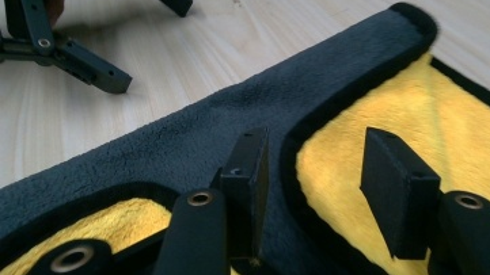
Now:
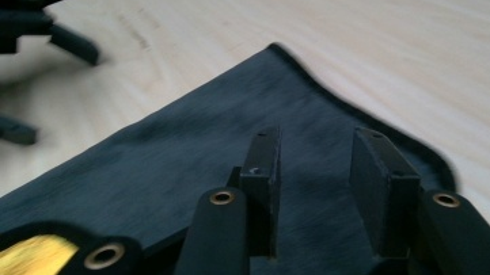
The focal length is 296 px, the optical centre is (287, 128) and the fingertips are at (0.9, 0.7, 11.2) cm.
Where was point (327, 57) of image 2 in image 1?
[456, 36]
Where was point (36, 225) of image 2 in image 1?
[134, 185]
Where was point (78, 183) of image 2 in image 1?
[177, 143]
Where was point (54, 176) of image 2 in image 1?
[151, 133]
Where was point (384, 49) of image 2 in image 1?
out of view
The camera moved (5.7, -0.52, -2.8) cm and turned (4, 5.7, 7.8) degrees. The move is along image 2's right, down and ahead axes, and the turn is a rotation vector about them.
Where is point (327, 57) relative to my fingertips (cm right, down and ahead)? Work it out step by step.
Match in image 1: (456, 36)
Lens distortion: small
With the camera's turn undone = (456, 36) rotated by (-4, -5.7, -7.8) degrees = (405, 43)
Disparity in x = 405 - 327 = 78 px
Pixels from centre = 405 - 287 = 118 px
Depth = (focal length * move right - pixels from centre * move ahead) / disparity = (296 * 5.7 - 118 * (-2.8)) / 78 = (1687.2 - (-330.4)) / 78 = 2017.6 / 78 = 25.9 cm
Right of the camera = (x - centre x) * depth / focal length = (327 - 287) * 25.9 / 296 = 3.5 cm
Down from the camera = (y - centre y) * depth / focal length = (57 - 128) * 25.9 / 296 = -6.2 cm
From the fingertips = (right, down, depth) - fingertips = (3.5, -6.2, 25.9) - (0.9, 0.7, 11.2) = (2.6, -6.9, 14.7) cm
Is that point where the fingertips would close? no
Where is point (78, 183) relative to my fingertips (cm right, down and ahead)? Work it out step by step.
Match in image 1: (177, 143)
Lens distortion: small
With the camera's turn undone = (177, 143) rotated by (-4, -5.7, -7.8) degrees = (146, 183)
Disparity in x = 146 - 78 = 68 px
Pixels from centre = 146 - 287 = -141 px
Depth = (focal length * move right - pixels from centre * move ahead) / disparity = (296 * 5.7 - (-141) * (-2.8)) / 68 = (1687.2 - 394.8) / 68 = 1292.4 / 68 = 19.0 cm
Right of the camera = (x - centre x) * depth / focal length = (78 - 287) * 19.0 / 296 = -13.4 cm
Down from the camera = (y - centre y) * depth / focal length = (183 - 128) * 19.0 / 296 = 3.5 cm
From the fingertips = (right, down, depth) - fingertips = (-13.4, 3.5, 19.0) - (0.9, 0.7, 11.2) = (-14.3, 2.8, 7.8) cm
Is that point where the fingertips would close? no
